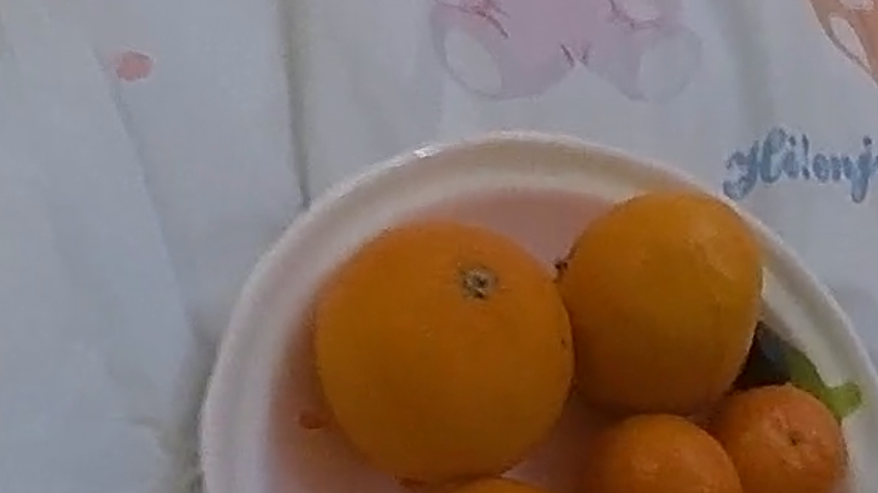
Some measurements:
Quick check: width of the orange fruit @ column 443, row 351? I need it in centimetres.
5.9 cm
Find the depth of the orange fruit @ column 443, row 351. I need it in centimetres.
19.2 cm
